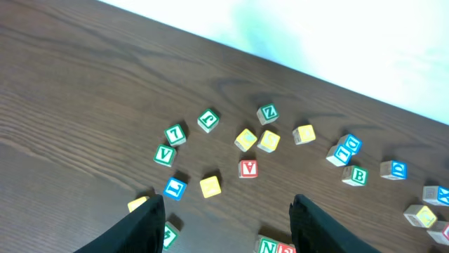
Input: Reading the camera's view from left to right, is the gripper reached before the blue cube @ column 175, row 188?
[A] yes [B] no
Output: B
Input: Viewed upside down, would the yellow-topped cube @ column 209, row 183 look lower in the photo than the yellow-edged cube @ column 247, row 139?
[A] yes [B] no
Output: B
Input: Printed on a clear overhead transparency and flipped over, which side of the yellow-edged cube @ column 247, row 139 would the blue cube @ column 175, row 188 show up on, left or right?
[A] right [B] left
Output: A
